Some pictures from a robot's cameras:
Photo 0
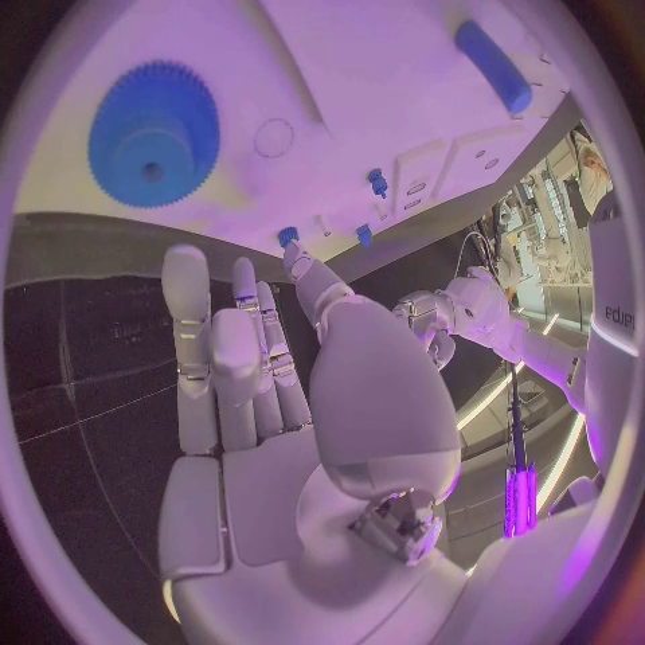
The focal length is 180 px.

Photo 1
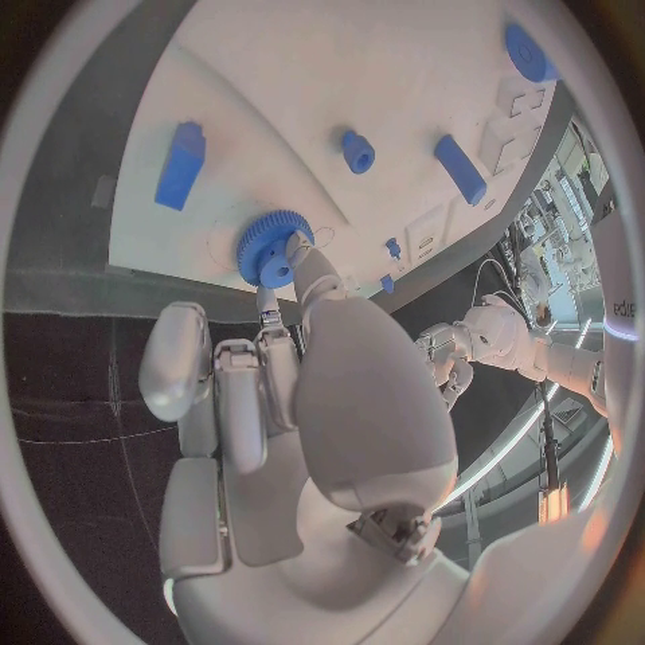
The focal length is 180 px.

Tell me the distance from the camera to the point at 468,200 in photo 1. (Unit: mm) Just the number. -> 80
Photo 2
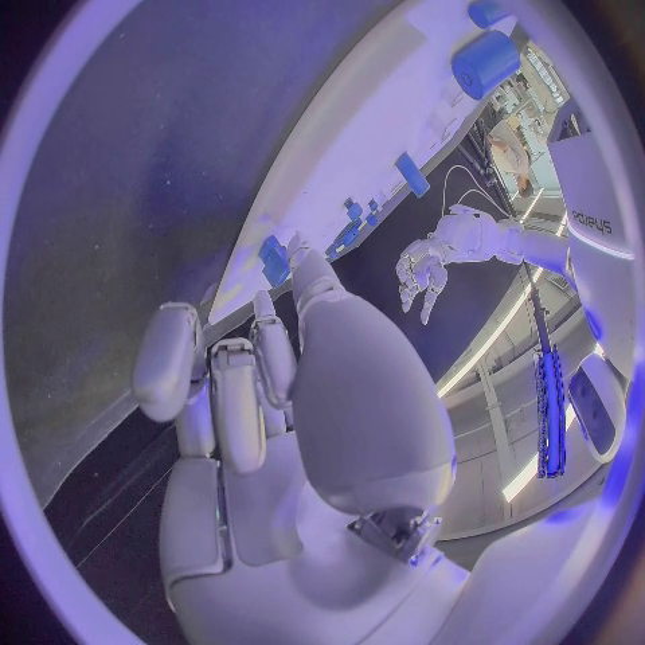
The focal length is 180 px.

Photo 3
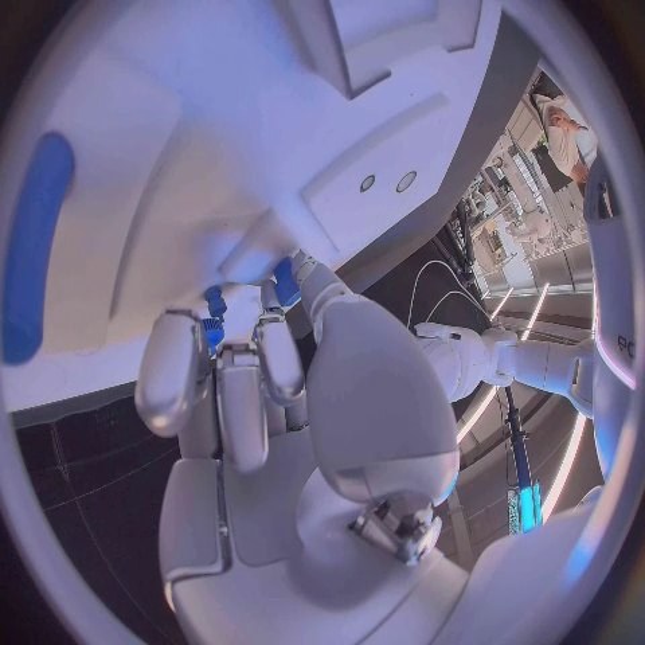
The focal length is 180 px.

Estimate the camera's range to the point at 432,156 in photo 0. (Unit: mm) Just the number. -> 121
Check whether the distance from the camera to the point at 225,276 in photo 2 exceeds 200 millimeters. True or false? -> False.
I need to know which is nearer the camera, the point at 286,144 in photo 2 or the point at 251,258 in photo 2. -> point at 286,144 in photo 2
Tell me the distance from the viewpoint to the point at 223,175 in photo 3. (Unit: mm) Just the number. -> 57
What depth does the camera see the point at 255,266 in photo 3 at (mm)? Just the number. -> 122
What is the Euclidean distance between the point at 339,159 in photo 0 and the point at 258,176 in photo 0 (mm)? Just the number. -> 59
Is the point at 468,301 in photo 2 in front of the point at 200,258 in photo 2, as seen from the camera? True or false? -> False.
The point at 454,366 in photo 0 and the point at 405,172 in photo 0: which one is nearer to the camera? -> point at 405,172 in photo 0
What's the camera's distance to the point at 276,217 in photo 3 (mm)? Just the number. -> 96
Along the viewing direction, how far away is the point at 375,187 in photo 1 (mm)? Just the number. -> 117
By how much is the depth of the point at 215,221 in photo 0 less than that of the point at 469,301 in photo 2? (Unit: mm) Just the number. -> 922
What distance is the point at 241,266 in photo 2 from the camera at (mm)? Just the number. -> 127
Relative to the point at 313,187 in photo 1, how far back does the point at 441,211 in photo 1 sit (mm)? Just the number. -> 64
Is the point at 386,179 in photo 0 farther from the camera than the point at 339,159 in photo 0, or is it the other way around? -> point at 386,179 in photo 0
